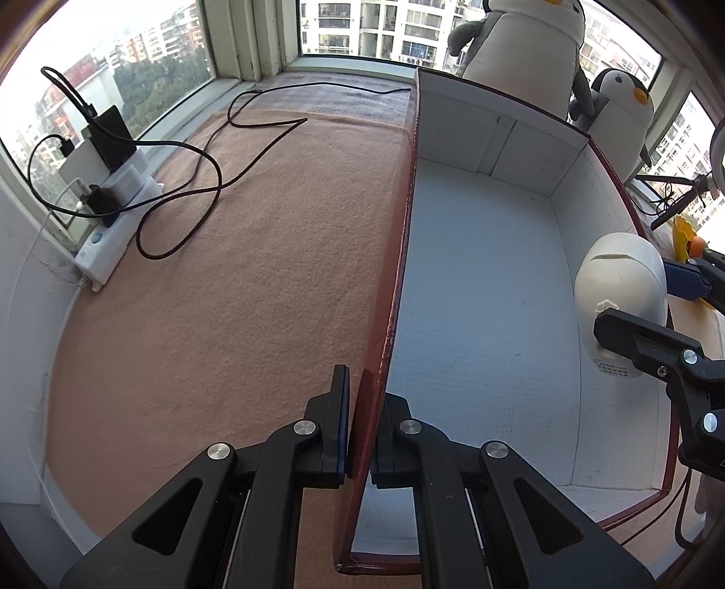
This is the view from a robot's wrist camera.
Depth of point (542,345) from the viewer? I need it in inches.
7.3 in.
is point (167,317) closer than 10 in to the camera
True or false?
True.
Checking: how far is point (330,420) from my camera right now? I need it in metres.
0.083 m.
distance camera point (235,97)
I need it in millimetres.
326 mm.
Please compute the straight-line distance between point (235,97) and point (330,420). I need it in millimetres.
476 mm.
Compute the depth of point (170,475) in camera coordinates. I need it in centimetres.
13.3 cm.
